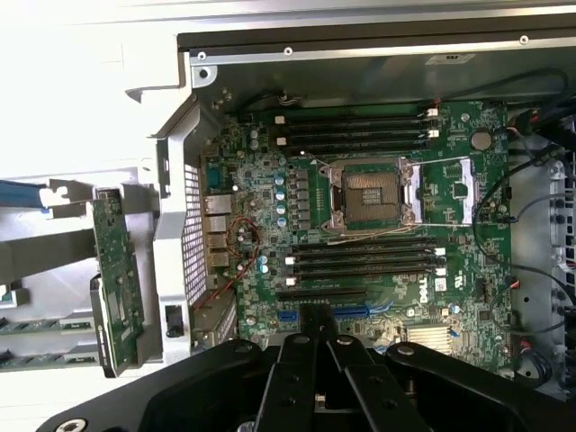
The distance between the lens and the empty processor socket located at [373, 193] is 13.9 in.
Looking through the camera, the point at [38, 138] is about 14.6 in away.
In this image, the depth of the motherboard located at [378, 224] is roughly 14.0 in.
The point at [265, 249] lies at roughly 14.1 in from the camera.
